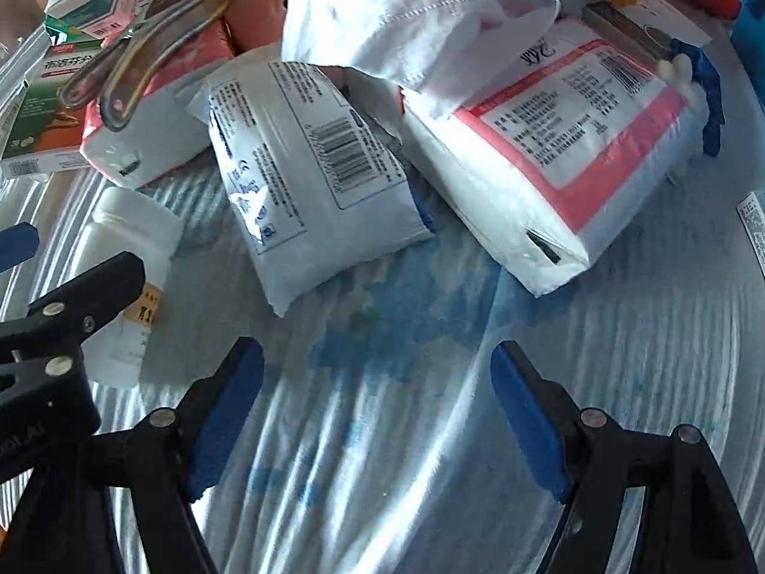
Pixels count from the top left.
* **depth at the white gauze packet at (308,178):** 13.2 cm
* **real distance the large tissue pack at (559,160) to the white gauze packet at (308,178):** 8.8 cm
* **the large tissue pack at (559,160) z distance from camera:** 10.6 cm
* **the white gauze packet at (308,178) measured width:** 6.1 cm
